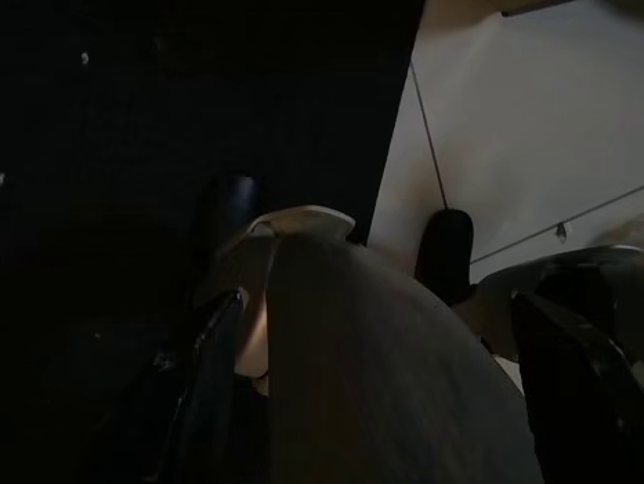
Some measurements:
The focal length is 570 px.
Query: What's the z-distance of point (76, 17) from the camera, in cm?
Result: I'd say 54.2cm.
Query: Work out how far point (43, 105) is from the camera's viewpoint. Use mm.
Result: It's roughly 546mm from the lens.
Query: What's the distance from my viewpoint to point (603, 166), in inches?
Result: 29.6in.
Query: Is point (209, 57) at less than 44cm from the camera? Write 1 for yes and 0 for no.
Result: 0
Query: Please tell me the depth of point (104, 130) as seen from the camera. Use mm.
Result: 566mm.
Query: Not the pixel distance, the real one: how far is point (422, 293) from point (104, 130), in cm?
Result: Approximately 45.1cm.
